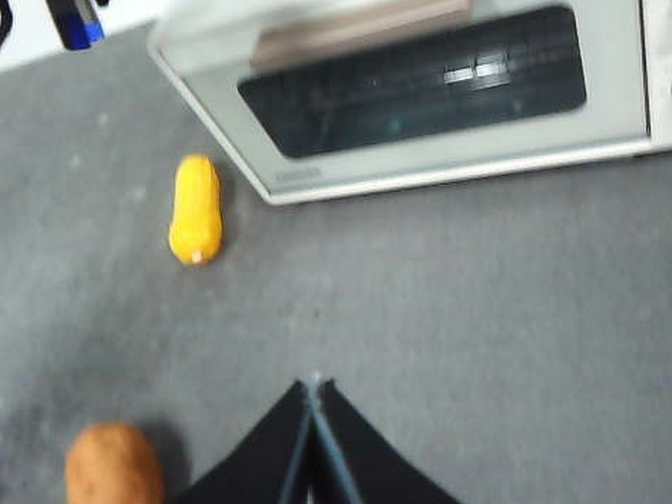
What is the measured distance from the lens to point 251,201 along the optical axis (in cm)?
60.4

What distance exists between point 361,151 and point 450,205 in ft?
0.273

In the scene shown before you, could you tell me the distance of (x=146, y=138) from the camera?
2.408 feet

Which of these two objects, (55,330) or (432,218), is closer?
(432,218)

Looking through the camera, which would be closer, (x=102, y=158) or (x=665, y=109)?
(x=665, y=109)

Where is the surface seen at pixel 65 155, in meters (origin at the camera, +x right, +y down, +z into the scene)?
(-0.329, -0.118, 0.783)

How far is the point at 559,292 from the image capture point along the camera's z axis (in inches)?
17.04

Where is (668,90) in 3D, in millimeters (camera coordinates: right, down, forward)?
(198, -96, 396)

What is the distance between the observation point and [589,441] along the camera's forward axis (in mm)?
373

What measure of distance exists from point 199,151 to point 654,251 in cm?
44.5

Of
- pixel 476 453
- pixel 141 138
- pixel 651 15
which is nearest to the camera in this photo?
pixel 651 15

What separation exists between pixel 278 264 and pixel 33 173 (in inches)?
16.40

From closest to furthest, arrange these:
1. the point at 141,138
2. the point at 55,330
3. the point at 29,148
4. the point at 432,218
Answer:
the point at 432,218
the point at 55,330
the point at 141,138
the point at 29,148

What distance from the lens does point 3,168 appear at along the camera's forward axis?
82.5 cm

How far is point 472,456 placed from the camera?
0.393 metres

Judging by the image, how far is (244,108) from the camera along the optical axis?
467 mm

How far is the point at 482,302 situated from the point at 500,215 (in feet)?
0.246

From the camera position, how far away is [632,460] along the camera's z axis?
360 millimetres

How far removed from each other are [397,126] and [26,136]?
1.957ft

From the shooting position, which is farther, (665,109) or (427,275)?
(427,275)

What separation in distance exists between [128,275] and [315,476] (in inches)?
21.07

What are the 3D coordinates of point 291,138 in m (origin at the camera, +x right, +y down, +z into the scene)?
(-0.034, -0.086, 0.488)

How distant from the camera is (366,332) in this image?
1.551ft
